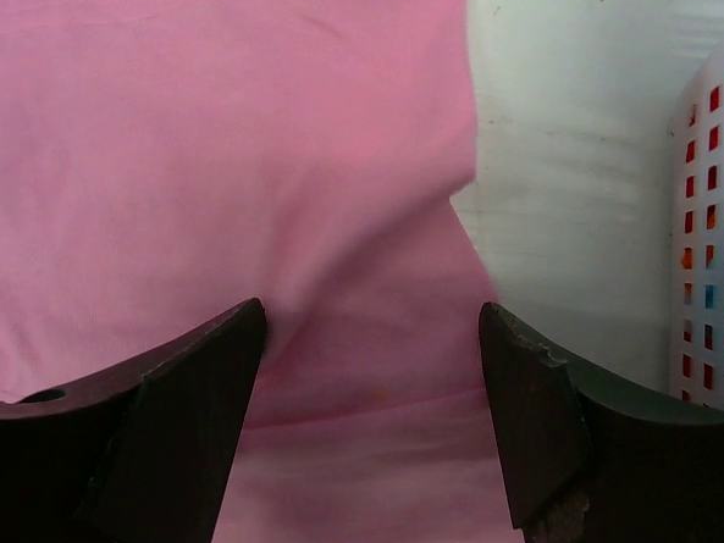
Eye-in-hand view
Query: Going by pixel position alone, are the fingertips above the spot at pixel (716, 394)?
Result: Yes.
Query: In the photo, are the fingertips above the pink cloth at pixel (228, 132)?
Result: No.
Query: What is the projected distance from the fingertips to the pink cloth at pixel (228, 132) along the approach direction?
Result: 4.5 centimetres or so.
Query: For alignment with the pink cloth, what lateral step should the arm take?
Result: Around 4.5 centimetres to the left.
